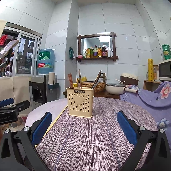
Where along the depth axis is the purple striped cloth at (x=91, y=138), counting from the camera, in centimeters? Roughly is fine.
24 cm
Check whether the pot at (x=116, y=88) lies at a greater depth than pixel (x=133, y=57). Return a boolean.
false
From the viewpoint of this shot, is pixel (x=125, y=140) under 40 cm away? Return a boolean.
true
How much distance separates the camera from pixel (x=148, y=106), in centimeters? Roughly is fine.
59 cm
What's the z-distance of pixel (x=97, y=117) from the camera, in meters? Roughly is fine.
0.41 m
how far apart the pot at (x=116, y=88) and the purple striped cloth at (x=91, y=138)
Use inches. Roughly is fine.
31 in
